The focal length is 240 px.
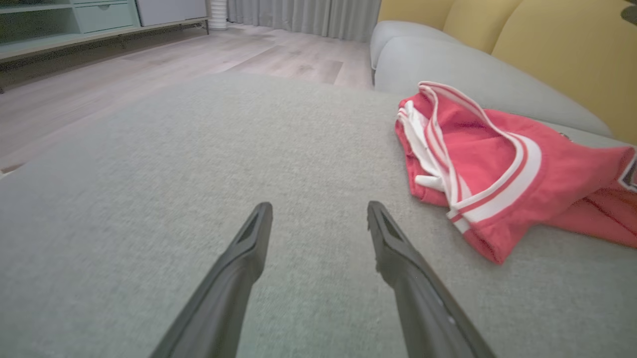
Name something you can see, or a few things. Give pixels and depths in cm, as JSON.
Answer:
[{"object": "yellow back cushions", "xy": [563, 45], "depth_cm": 84.3}]

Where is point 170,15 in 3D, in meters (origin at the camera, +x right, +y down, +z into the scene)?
(-1.214, -1.446, 1.911)

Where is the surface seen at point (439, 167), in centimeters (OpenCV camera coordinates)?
(9.6, -1.9, 19.2)

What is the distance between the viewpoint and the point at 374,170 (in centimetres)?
22.1

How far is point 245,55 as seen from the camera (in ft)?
6.461

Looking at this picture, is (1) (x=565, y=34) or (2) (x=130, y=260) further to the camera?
(1) (x=565, y=34)

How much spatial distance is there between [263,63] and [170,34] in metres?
1.266

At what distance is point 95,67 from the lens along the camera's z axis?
140.4cm

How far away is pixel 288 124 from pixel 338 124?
5.8 cm

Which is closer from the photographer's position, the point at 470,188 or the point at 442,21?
the point at 470,188

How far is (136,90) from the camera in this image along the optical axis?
3.996ft

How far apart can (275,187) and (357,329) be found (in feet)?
0.380

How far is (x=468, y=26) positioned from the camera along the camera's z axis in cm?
171.7

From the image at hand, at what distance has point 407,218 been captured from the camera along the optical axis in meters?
0.184

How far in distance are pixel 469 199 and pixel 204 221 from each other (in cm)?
18.5

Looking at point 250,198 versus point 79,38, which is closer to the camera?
point 250,198

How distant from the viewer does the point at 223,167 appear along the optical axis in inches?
8.21

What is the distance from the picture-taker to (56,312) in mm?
122
